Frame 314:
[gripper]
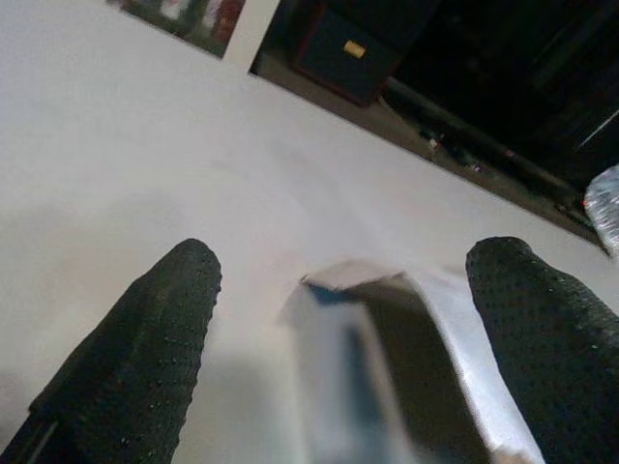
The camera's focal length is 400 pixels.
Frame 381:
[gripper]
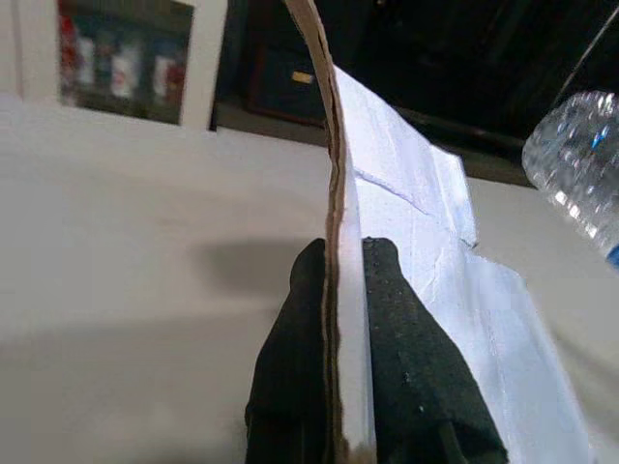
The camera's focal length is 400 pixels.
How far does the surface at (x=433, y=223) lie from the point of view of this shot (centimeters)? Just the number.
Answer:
14.6
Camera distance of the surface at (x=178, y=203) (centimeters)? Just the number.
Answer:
28.7
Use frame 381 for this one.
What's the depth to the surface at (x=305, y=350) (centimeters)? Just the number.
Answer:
6.5
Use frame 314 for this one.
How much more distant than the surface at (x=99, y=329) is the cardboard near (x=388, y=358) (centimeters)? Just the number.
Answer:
13.2
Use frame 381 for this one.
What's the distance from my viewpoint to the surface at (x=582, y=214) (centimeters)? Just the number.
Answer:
17.7
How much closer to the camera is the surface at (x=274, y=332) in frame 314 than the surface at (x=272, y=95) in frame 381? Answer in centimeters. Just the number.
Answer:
71.7
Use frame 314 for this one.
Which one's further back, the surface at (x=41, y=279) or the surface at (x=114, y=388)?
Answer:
surface at (x=41, y=279)
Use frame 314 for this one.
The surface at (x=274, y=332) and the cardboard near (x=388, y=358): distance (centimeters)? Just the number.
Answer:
6.2
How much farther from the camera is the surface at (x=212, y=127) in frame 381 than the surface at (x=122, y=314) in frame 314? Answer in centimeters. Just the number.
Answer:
82.2
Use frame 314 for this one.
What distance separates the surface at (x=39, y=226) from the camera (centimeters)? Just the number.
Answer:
15.4
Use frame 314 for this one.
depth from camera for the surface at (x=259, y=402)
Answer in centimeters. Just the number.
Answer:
14.6
